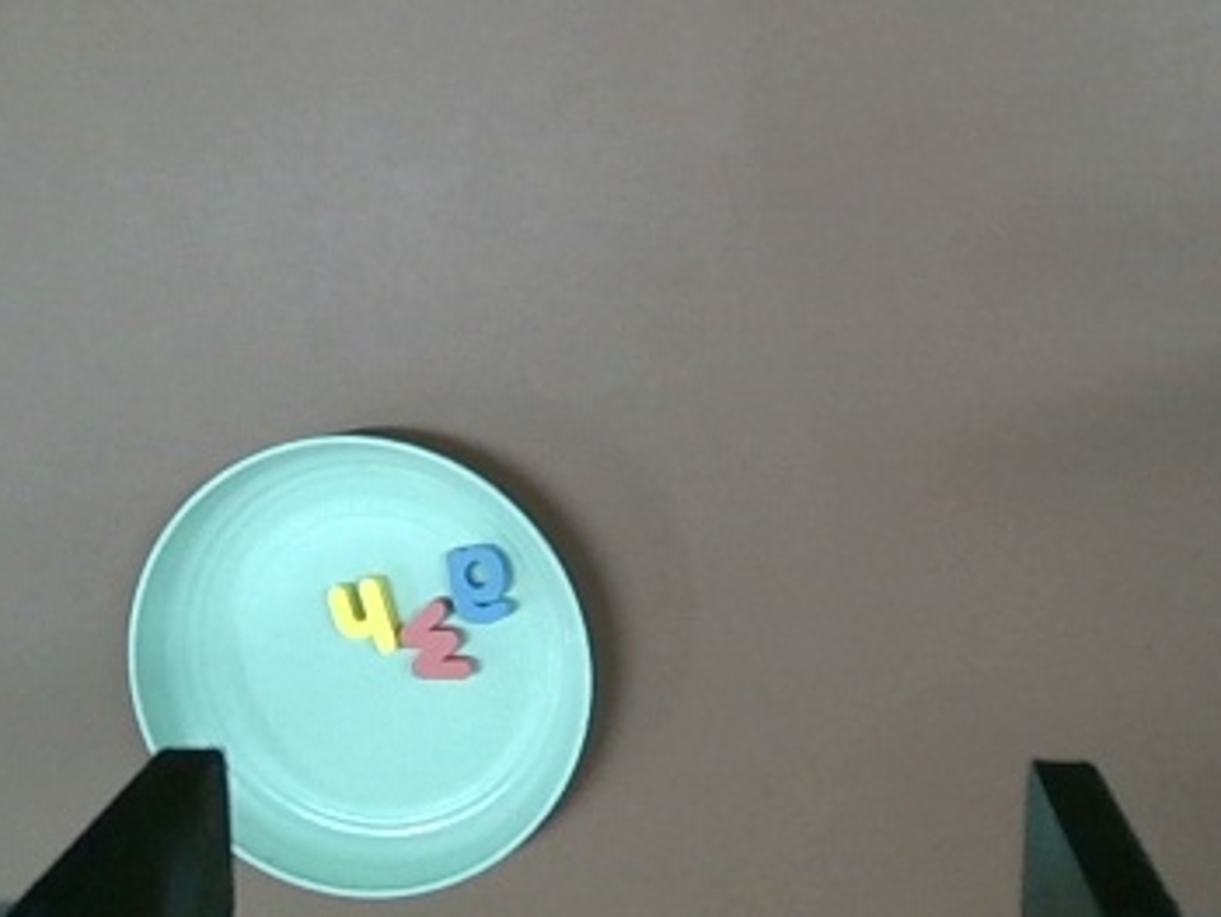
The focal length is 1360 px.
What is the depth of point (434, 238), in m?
0.571
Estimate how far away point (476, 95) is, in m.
0.564
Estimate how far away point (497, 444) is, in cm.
57.6
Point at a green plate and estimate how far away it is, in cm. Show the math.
Pixel: (381, 782)
Endpoints: (215, 477), (515, 849)
Size in pixels = sqrt((515 - 215)^2 + (849 - 477)^2) = 478 px
Real size ≈ 20.1 cm
Distance = focal length * real size / size in pixels = 1360 * 20.1 / 478 = 57.2 cm
